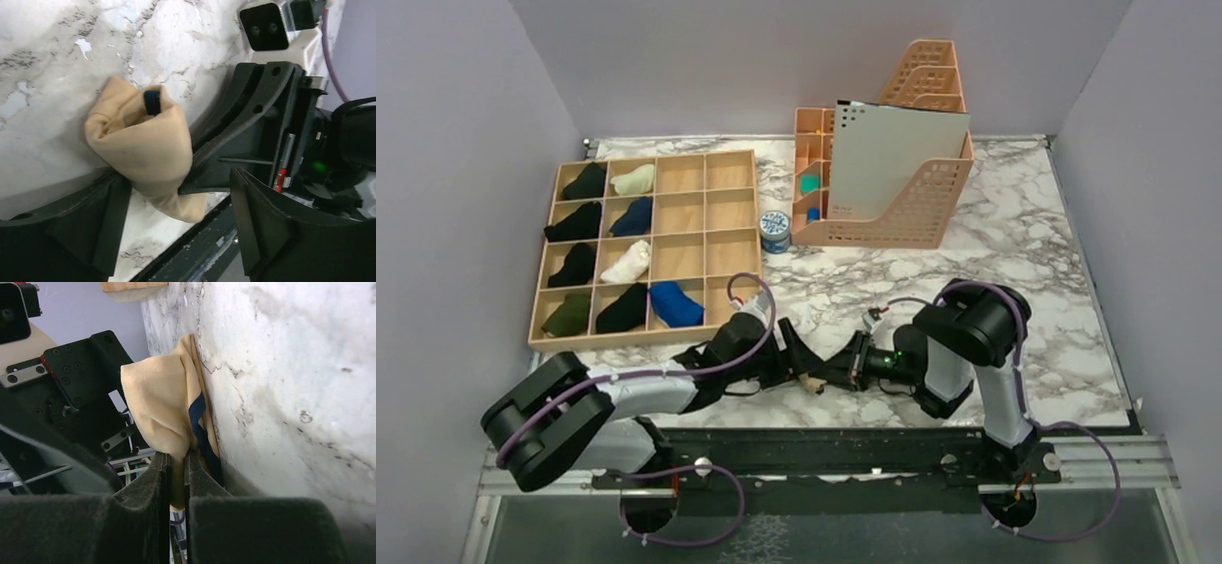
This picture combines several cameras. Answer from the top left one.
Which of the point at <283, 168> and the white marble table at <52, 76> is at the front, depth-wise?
the white marble table at <52, 76>

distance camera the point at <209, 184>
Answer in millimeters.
170mm

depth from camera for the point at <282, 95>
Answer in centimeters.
17.4cm

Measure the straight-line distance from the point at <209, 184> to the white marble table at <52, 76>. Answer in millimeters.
118mm

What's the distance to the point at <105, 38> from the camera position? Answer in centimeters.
11.9cm

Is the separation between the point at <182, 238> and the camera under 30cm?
yes

